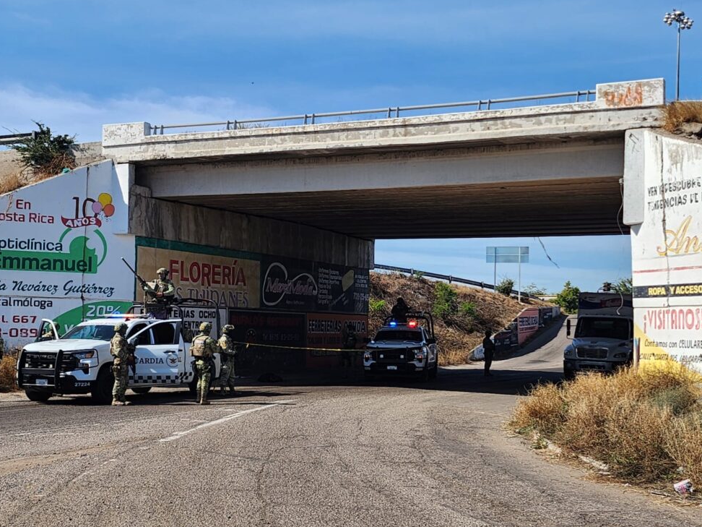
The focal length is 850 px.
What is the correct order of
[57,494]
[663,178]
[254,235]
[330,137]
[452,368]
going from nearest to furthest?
[57,494]
[663,178]
[330,137]
[254,235]
[452,368]

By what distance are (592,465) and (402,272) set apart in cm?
5357

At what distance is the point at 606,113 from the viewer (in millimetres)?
20439

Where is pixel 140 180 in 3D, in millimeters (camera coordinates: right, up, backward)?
(-6712, 2648, -27054)

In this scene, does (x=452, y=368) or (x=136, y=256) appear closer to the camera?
(x=136, y=256)

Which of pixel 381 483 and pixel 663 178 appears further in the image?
pixel 663 178

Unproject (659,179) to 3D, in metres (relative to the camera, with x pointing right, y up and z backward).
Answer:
(7.03, 1.91, -19.35)

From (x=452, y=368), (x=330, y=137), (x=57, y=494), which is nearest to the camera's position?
(x=57, y=494)

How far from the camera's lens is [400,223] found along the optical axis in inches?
1339

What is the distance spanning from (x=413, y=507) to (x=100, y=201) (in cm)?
2024

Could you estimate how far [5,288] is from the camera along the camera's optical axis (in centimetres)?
2398

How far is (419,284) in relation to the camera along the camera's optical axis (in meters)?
62.6

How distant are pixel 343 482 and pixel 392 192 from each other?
16.6 m

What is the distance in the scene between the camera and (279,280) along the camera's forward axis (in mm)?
33479

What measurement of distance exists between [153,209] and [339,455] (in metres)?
17.7

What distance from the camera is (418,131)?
2254 centimetres

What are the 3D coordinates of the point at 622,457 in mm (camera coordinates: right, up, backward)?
(3169, -2262, -9915)

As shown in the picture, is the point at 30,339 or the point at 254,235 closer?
the point at 30,339

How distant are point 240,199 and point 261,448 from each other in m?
16.8

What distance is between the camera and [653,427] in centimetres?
980

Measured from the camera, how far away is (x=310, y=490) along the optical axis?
8.61 meters

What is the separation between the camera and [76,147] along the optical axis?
27.8 meters

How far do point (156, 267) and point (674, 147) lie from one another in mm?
15909
